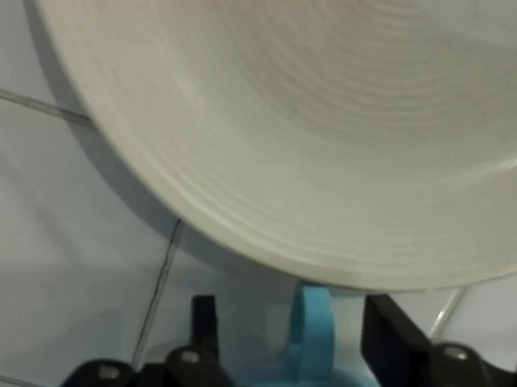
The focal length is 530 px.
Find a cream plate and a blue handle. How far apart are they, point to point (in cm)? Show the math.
Cream plate: pixel (401, 142), depth ≈ 17.5 cm
Blue handle: pixel (311, 340), depth ≈ 17.1 cm
Gap across the image ≈ 7.2 cm
Depth gap = 17.5 - 17.1 = 0.4 cm
Total distance = √(gap across the image² + depth gap²) = √(7.2² + 0.4²) = 7.2 cm
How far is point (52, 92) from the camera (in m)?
0.18
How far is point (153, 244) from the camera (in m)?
0.20
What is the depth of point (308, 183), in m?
0.18
